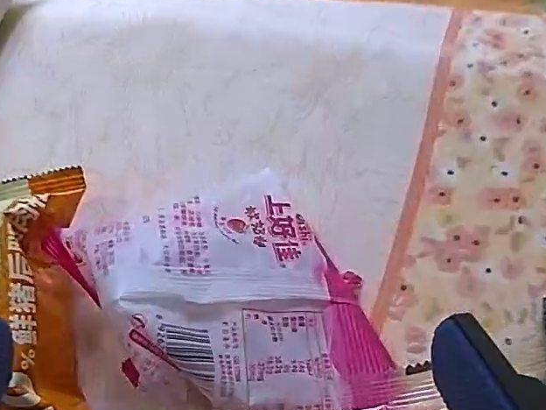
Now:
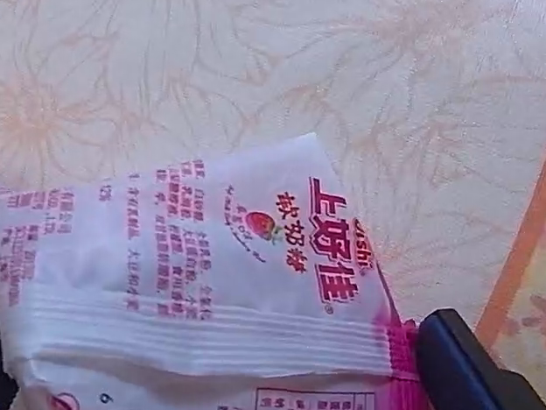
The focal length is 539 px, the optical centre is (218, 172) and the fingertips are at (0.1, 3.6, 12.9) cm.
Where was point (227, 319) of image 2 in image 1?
[221, 274]
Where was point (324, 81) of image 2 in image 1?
[268, 132]
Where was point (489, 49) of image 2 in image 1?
[371, 87]
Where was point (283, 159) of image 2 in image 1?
[247, 186]
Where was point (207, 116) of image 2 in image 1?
[199, 169]
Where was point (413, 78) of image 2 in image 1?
[324, 118]
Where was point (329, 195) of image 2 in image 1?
[278, 203]
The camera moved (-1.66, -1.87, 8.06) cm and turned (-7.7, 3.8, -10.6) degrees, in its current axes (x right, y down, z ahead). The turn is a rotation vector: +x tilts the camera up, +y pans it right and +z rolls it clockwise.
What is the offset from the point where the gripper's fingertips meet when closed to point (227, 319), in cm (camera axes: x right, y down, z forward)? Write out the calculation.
Same point in image 1: (221, 274)
Lens distortion: small
Without the rotation = (221, 274) rotated by (7.7, -3.8, 10.6) degrees = (174, 197)
Shift in y = 197 − 319 = -122 px
Pixels from centre = 197 − 172 = 25 px
Depth = (focal length × move down − pixels from centre × move ahead) ÷ shift = (539 × (-1.87) − 25 × 8.06) ÷ (-122) = (-1007.93 − 201.5) ÷ (-122) = -1209.43 ÷ (-122) = 9.9 cm
Right of the camera = (x − centre x) × depth ÷ focal length = (227 − 218) × 9.9 ÷ 539 = 0.2 cm
Down from the camera = (y − centre y) × depth ÷ focal length = (319 − 172) × 9.9 ÷ 539 = 2.7 cm
Offset = (right, down, depth) − fingertips = (0.2, 2.7, 9.9) − (0.1, 3.6, 12.9) = (0.1, -0.9, -3.0) cm
Would closing now pinch that exact spot? maybe
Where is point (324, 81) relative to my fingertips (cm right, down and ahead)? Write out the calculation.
Same point in image 1: (268, 132)
Lens distortion: small
Without the rotation = (268, 132) rotated by (7.7, -3.8, 10.6) degrees = (246, 66)
Shift in x = 246 − 324 = -78 px
Pixels from centre = 246 − 218 = 28 px
Depth = (focal length × move right − pixels from centre × move ahead) ÷ shift = (539 × (-1.66) − 28 × 8.06) ÷ (-78) = (-894.74 − 225.68) ÷ (-78) = -1120.42 ÷ (-78) = 14.4 cm
Right of the camera = (x − centre x) × depth ÷ focal length = (324 − 218) × 14.4 ÷ 539 = 2.8 cm
Down from the camera = (y − centre y) × depth ÷ focal length = (81 − 172) × 14.4 ÷ 539 = -2.4 cm
Offset = (right, down, depth) − fingertips = (2.8, -2.4, 14.4) − (0.1, 3.6, 12.9) = (2.7, -6.0, 1.5) cm
Would closing now pinch that exact spot? no
